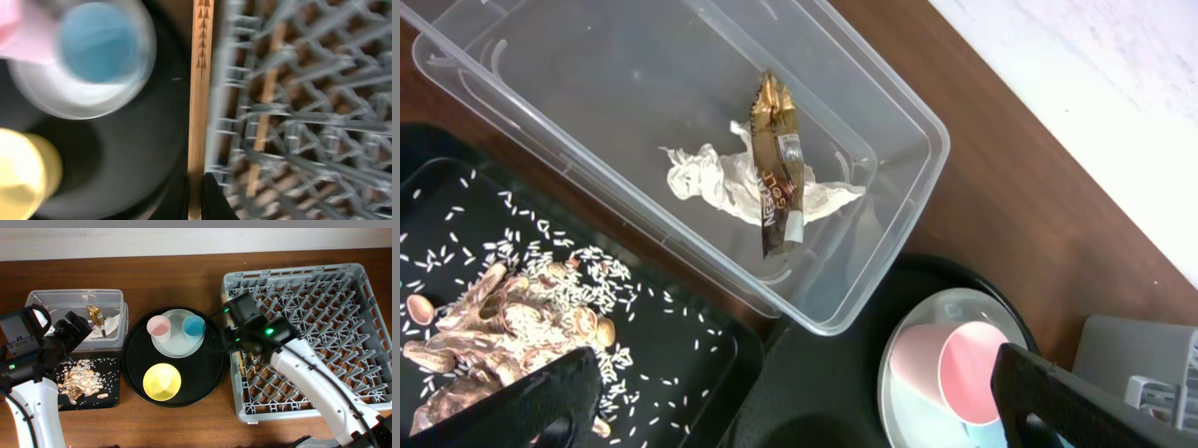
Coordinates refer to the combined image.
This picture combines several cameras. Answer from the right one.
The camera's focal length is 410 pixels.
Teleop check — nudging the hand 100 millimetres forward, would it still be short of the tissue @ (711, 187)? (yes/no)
Yes
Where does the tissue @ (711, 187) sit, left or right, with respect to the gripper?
Left
